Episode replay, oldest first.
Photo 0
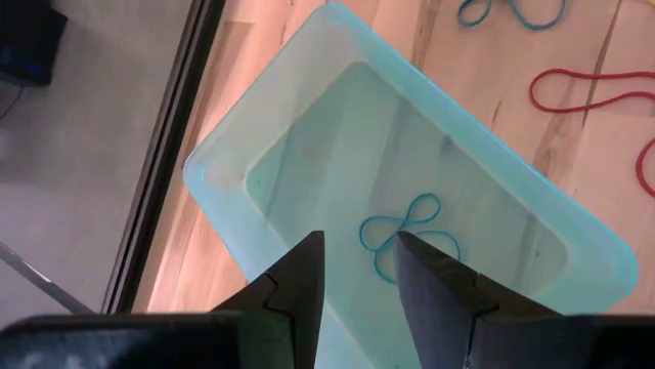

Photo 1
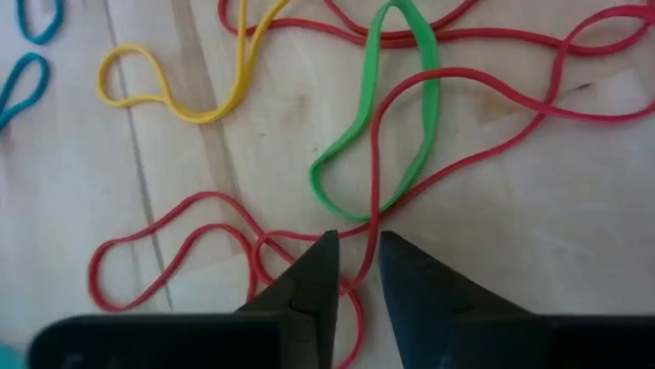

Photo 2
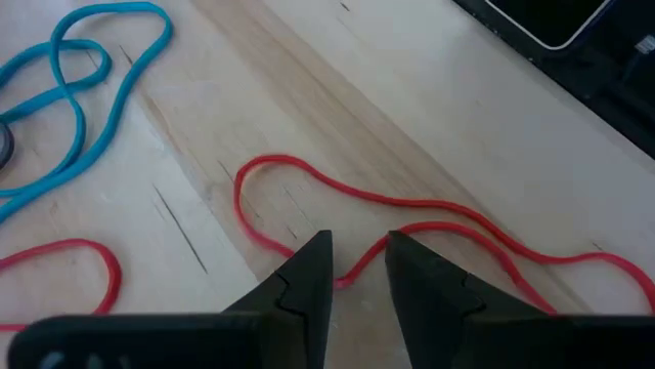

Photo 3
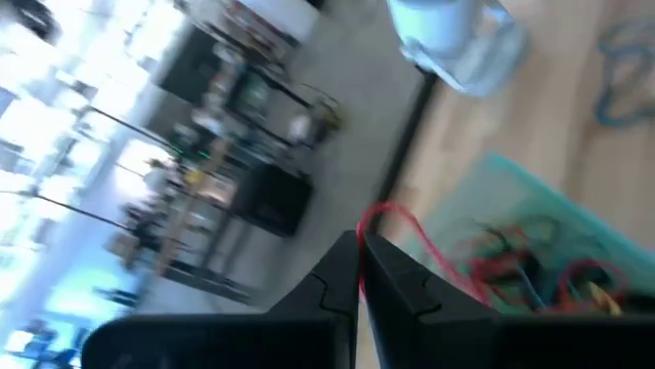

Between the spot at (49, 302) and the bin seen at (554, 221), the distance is four thousand seven hundred seventy-five millimetres.
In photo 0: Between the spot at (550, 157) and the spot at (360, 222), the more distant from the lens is the spot at (360, 222).
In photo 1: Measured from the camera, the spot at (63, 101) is one hundred sixty-three millimetres away.
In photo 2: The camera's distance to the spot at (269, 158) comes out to one hundred thirteen millimetres.
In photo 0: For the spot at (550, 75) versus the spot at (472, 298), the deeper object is the spot at (550, 75).
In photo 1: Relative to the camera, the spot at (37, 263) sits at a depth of one hundred fifty-eight millimetres.
